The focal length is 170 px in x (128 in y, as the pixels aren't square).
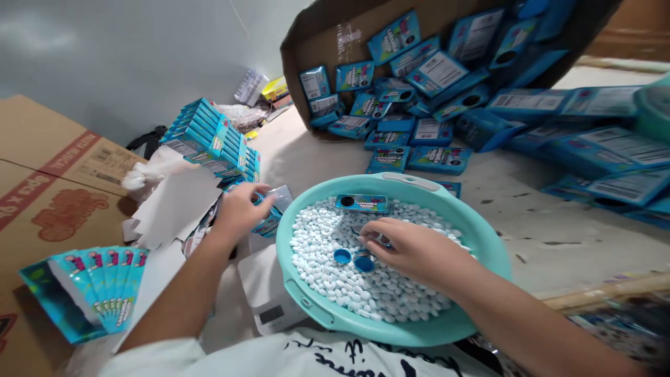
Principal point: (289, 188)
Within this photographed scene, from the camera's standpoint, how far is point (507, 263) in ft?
0.636

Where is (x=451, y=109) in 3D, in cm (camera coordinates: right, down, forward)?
(35.9, -23.3, 37.0)

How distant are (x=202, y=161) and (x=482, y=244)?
1.833 feet

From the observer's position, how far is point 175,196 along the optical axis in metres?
0.519

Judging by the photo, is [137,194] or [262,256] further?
[137,194]

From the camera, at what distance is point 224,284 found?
0.418 metres

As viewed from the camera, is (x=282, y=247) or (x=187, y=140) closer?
(x=282, y=247)

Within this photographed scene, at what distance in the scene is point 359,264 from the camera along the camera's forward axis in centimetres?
26.0

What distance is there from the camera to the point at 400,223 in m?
0.227

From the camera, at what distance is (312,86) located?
0.508m

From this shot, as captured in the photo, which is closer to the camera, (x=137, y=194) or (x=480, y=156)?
(x=480, y=156)

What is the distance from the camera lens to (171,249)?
44.9 cm

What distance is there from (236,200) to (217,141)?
0.855 ft

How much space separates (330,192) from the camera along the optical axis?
35.5cm

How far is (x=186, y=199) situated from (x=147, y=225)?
152mm

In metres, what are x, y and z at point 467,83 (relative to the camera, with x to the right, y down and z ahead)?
(0.402, -0.316, 0.377)

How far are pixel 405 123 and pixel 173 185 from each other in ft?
2.316

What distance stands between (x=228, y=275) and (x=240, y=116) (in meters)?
0.775

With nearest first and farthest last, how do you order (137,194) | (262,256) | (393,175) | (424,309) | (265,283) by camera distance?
(424,309) < (393,175) < (265,283) < (262,256) < (137,194)

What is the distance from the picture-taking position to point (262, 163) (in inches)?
25.46

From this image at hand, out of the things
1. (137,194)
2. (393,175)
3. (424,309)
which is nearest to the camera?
(424,309)

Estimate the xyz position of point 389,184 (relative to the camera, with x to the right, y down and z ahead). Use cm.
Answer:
(19.0, -1.1, 31.5)

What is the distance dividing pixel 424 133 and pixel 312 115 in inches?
13.40
